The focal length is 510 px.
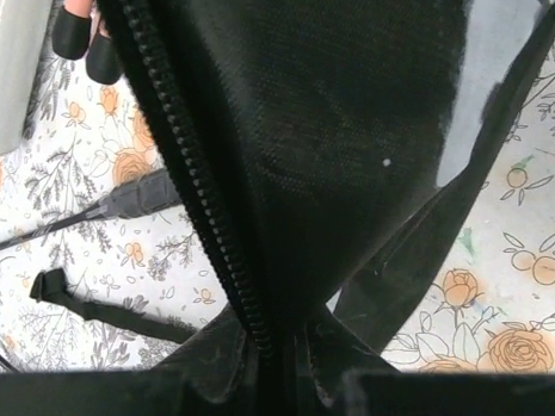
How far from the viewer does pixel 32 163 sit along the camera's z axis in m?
0.411

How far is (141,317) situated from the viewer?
370 millimetres

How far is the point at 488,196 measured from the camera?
22.4cm

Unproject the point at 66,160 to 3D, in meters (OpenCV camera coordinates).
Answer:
(-0.157, -0.035, 0.385)

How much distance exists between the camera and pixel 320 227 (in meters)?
0.093

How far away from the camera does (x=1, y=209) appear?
44.9 cm

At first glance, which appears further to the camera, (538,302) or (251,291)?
(538,302)

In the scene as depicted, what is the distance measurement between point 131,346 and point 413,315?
225mm

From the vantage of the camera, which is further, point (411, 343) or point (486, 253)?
point (411, 343)

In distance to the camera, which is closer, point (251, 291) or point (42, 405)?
point (42, 405)

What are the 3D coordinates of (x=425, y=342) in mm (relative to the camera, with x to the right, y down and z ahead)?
(74, 67, 253)

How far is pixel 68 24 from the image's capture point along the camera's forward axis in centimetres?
27.9

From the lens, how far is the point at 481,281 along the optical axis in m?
0.232

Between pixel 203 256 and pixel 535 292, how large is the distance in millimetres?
192

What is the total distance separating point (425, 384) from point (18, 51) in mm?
377

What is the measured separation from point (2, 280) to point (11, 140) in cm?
15.6

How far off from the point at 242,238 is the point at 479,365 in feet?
0.654

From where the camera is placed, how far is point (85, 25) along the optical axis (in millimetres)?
281

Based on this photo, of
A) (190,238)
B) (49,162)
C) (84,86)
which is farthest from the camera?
(49,162)

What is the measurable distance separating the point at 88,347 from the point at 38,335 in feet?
0.232

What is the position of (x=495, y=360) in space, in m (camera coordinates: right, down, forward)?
(0.103, 0.072, 0.235)

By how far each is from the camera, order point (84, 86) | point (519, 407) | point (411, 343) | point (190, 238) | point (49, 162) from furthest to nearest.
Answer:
point (49, 162)
point (84, 86)
point (190, 238)
point (411, 343)
point (519, 407)

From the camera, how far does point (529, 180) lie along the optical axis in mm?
214
